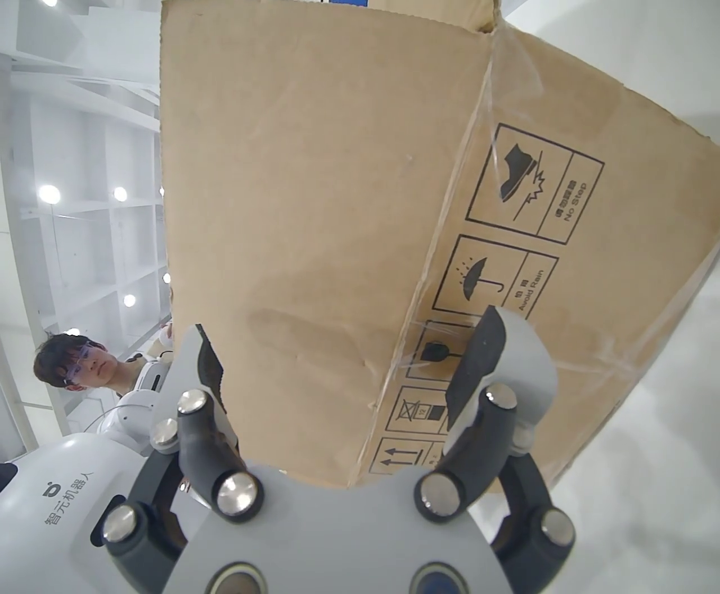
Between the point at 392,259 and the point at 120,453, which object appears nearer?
the point at 392,259

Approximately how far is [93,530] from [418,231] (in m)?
0.512

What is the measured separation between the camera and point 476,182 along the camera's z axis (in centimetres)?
9.9

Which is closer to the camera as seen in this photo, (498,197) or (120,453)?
(498,197)

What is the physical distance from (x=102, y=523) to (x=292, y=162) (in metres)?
0.506

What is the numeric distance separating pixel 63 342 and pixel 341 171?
1219mm

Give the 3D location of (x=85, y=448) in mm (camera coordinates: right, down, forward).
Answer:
(-418, 231, 393)

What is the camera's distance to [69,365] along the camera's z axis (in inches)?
31.94

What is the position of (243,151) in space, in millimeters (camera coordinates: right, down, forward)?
(-42, -54, 98)

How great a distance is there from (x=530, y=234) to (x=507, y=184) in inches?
0.88

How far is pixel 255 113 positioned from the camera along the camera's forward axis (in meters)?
0.093

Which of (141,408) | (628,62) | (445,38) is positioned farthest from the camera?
(141,408)

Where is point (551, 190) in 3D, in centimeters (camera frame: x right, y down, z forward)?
(7.3, -4.0, 9.8)

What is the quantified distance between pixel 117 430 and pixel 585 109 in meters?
0.724

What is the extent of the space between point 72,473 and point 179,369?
459 millimetres

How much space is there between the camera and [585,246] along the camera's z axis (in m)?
0.107

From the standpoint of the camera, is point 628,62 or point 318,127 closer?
point 318,127

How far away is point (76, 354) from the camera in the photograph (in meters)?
0.830

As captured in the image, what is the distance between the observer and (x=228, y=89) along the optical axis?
0.090 metres

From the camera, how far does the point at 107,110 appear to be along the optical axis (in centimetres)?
337.1

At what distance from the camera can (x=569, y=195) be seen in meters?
0.098

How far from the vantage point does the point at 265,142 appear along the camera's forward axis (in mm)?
96

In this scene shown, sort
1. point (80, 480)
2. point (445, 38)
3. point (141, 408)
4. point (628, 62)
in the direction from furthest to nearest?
point (141, 408) → point (80, 480) → point (628, 62) → point (445, 38)
